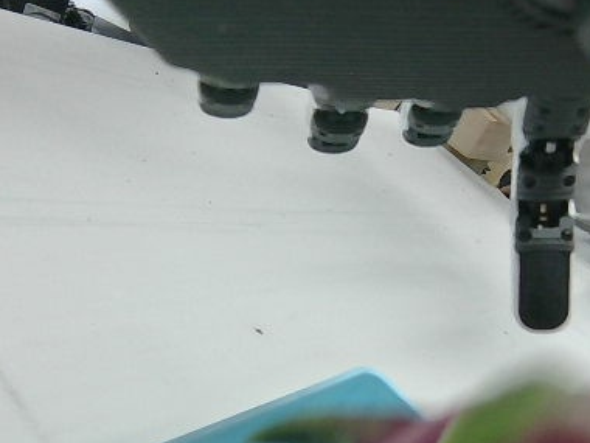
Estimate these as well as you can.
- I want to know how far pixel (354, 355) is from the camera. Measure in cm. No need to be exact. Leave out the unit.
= 60
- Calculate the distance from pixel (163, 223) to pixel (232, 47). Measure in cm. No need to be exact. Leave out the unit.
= 54
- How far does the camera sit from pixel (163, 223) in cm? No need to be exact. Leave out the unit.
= 63
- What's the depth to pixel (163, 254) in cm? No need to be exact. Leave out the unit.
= 58
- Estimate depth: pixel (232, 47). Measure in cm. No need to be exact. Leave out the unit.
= 9
